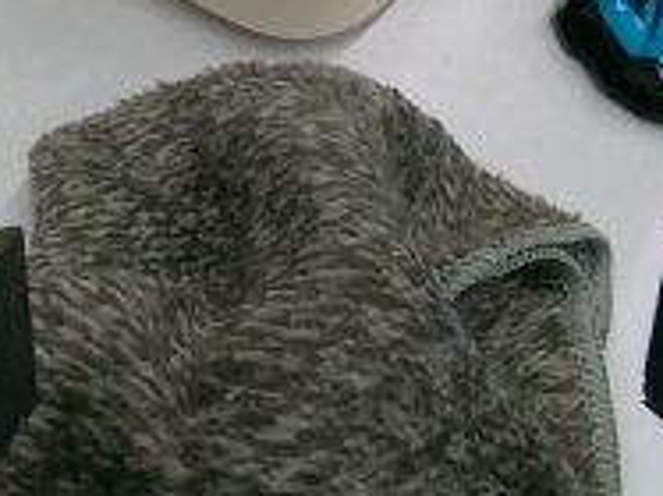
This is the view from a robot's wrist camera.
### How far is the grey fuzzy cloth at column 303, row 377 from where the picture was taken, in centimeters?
Somewhere near 10.0 centimeters.

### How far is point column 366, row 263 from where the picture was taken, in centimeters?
Somewhere near 10.8 centimeters.

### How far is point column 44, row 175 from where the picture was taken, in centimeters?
Somewhere near 15.3 centimeters.

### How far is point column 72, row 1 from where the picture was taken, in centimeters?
Somewhere near 21.6 centimeters.

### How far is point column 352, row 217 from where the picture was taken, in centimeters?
Somewhere near 11.3 centimeters.

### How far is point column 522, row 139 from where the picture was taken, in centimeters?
Somewhere near 21.3 centimeters.

